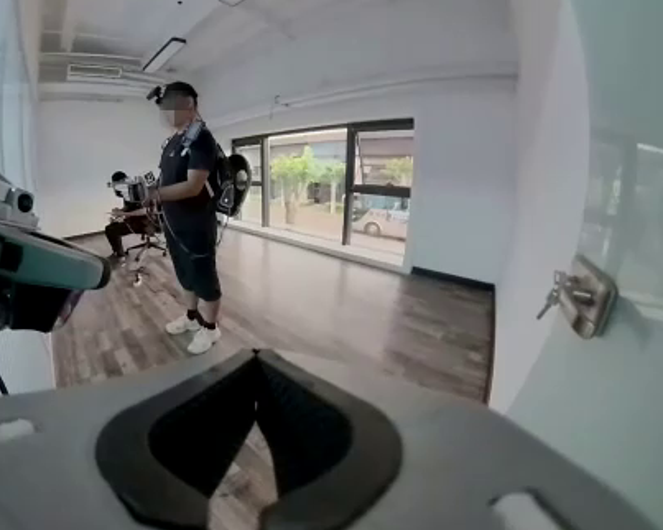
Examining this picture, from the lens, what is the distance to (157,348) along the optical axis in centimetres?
138.9

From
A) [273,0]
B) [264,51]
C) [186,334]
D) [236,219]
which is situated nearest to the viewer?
[186,334]

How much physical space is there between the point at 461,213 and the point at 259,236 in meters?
2.778

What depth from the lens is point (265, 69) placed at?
2723mm

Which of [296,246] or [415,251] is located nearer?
[415,251]

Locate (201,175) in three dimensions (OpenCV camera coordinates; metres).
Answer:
(-0.603, -0.421, 1.006)

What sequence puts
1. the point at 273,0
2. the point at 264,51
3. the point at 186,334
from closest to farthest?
the point at 186,334 < the point at 273,0 < the point at 264,51

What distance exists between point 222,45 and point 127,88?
1.817 metres

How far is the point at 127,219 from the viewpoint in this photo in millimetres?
2266

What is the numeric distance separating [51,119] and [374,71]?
4.841 metres

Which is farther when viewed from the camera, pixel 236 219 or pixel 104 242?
pixel 236 219

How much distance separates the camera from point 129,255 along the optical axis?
2479 millimetres

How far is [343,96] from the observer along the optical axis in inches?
97.47

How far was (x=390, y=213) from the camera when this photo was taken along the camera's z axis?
2.988 meters

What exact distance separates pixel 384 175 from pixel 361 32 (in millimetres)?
1661

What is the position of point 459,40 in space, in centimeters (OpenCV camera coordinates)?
(134.3, -193.8, 174.1)

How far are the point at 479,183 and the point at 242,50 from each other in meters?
3.694

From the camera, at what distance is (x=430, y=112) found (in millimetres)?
2230

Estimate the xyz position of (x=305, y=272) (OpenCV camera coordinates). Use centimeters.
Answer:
(-28.3, 8.5, 275.0)

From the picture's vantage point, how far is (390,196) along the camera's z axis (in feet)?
9.601

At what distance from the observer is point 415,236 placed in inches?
107.51

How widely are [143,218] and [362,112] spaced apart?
2.967 metres
